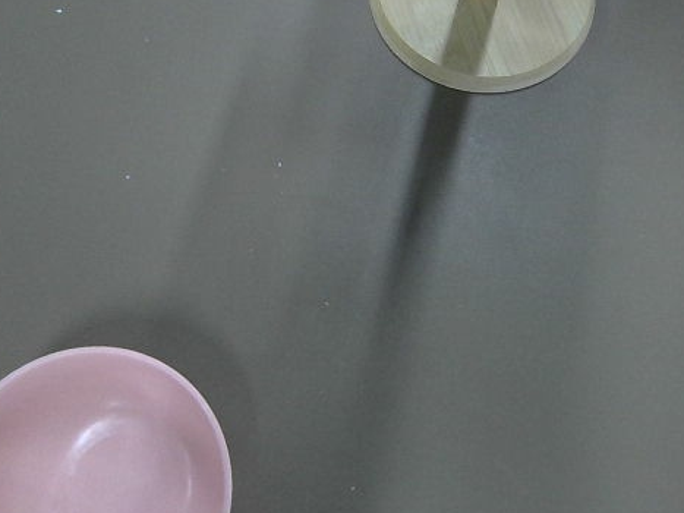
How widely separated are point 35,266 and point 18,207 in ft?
0.13

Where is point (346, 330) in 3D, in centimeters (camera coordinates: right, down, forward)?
(0.3, 4.3, 39.1)

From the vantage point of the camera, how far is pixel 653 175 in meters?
0.41

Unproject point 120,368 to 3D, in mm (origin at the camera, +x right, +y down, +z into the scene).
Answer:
(-112, 57, 352)

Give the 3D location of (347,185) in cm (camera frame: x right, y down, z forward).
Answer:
(0.4, -4.4, 41.5)

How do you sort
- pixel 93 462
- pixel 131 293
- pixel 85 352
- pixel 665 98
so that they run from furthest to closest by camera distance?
pixel 665 98
pixel 131 293
pixel 93 462
pixel 85 352

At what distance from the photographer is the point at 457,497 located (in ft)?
1.20

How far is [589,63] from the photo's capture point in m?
0.43

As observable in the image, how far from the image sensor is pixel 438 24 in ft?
1.42

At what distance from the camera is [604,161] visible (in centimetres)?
41.6

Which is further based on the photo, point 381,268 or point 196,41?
point 196,41

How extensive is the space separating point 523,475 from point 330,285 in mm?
151

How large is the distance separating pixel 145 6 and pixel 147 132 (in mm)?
92

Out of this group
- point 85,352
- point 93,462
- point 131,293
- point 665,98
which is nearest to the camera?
point 85,352

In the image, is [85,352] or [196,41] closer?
[85,352]

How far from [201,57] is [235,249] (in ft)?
0.43

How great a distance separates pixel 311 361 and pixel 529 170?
178 mm

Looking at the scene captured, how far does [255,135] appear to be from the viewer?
0.43 meters

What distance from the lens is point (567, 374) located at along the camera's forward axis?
0.38m

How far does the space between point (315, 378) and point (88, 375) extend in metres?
0.12

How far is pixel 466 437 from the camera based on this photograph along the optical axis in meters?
0.37

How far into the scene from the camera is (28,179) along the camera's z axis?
1.377 feet

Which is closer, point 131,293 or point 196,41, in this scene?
point 131,293
